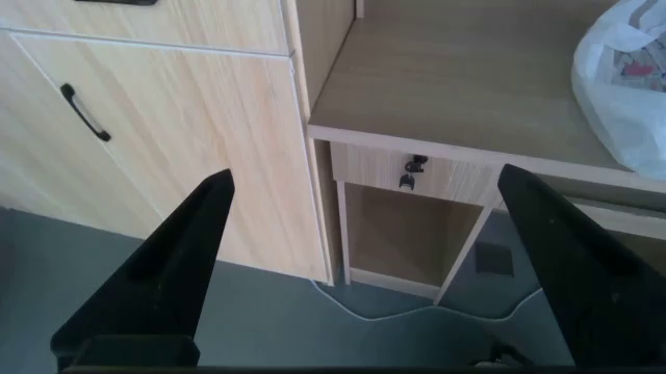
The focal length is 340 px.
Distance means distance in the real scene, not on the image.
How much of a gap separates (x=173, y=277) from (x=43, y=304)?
4.501 ft

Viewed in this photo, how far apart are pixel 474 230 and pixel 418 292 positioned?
1.337ft

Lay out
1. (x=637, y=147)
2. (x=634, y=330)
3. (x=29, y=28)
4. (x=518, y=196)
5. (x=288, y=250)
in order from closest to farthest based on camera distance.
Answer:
1. (x=634, y=330)
2. (x=518, y=196)
3. (x=637, y=147)
4. (x=29, y=28)
5. (x=288, y=250)

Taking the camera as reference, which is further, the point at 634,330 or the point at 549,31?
the point at 549,31

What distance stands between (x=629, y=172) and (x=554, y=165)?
0.271ft

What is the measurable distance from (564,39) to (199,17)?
2.018 ft

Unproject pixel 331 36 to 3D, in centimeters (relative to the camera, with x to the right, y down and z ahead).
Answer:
(-0.3, -25.5, 56.0)

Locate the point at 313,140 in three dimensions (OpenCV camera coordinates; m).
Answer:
(-0.031, -0.083, 0.546)

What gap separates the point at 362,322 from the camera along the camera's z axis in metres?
1.023

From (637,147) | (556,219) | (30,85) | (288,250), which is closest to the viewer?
(556,219)

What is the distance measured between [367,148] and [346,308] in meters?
0.668

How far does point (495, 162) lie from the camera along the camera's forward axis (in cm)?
47.8

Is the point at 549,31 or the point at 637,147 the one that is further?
the point at 549,31

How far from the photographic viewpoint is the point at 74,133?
2.267 ft

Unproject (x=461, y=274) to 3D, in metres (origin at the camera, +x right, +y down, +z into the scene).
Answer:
(0.406, 0.258, 1.095)

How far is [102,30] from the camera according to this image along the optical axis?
46.8 centimetres

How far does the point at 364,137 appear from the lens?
19.85 inches

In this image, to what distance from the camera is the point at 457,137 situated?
48.6 cm

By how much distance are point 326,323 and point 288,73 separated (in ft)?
2.600

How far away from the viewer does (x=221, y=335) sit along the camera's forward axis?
101.6 centimetres

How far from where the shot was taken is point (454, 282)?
1.082 meters

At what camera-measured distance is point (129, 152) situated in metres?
0.688

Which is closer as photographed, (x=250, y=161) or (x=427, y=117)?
(x=427, y=117)
